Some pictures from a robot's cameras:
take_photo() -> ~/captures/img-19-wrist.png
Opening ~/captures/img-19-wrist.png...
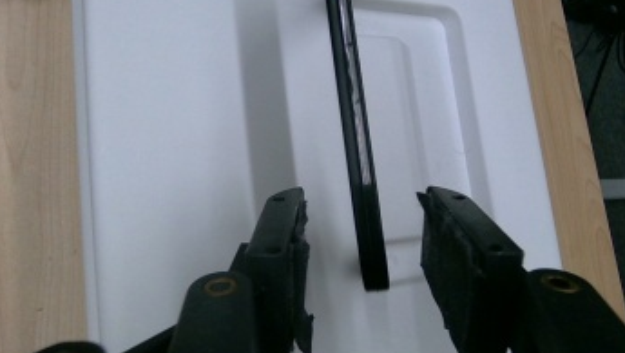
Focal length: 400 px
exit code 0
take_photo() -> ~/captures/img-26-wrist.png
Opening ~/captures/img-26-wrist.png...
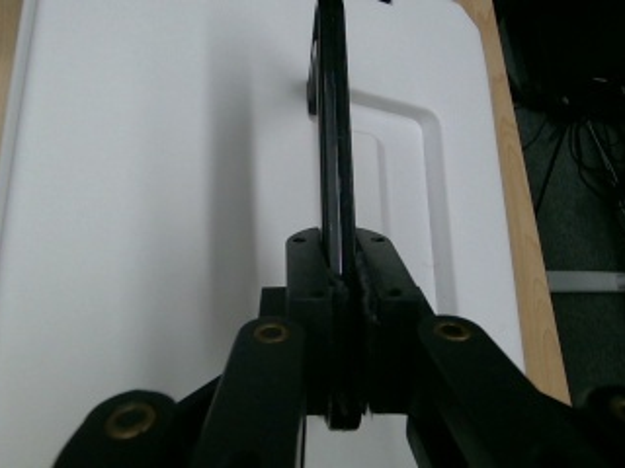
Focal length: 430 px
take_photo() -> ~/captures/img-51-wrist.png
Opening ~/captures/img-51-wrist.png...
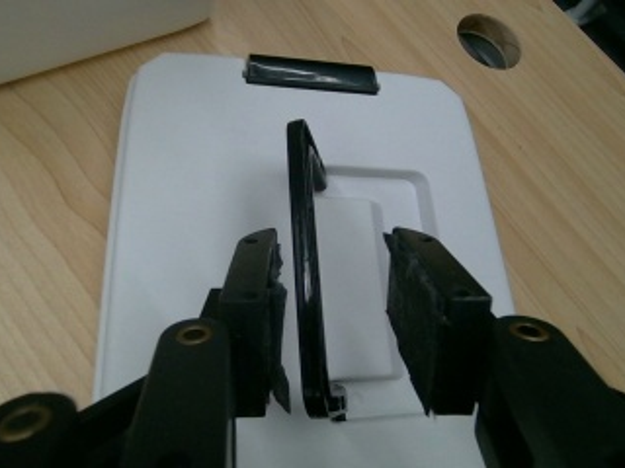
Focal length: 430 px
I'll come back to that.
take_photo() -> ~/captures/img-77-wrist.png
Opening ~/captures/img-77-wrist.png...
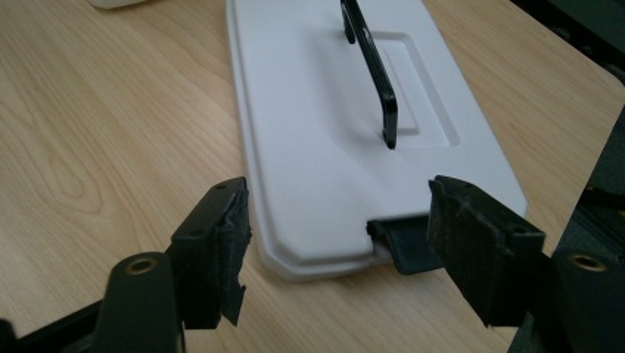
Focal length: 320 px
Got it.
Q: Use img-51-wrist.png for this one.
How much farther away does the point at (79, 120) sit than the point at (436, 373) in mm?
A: The point at (79, 120) sits deeper in the scene than the point at (436, 373), by 129 mm.
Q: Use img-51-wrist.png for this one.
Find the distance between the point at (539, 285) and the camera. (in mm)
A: The camera sees the point at (539, 285) at a depth of 237 mm.
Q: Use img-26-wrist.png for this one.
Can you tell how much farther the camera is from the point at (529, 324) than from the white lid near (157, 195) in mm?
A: The difference in camera distance, the point at (529, 324) minus the white lid near (157, 195), is 208 mm.
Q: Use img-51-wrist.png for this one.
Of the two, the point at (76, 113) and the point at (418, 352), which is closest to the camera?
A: Of the two, the point at (76, 113) and the point at (418, 352), the one nearest the camera is the point at (418, 352).
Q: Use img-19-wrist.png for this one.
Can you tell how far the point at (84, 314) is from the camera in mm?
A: The scene depth at the point at (84, 314) is 233 mm.
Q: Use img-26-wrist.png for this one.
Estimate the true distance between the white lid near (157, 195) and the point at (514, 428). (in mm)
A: Going straight from the white lid near (157, 195) to the point at (514, 428) covers 166 mm.
